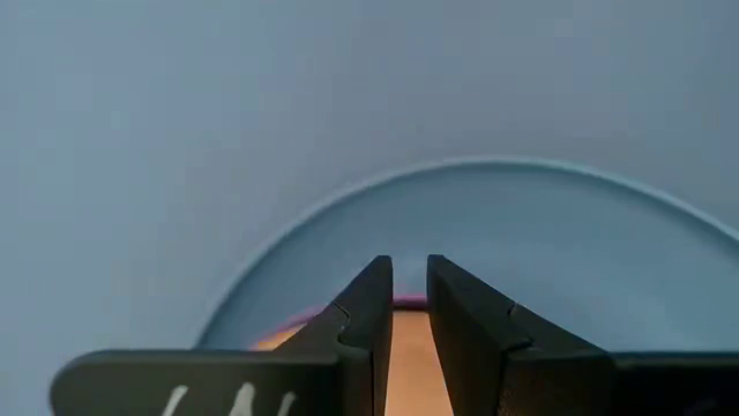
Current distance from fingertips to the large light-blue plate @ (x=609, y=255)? 8.5 centimetres.
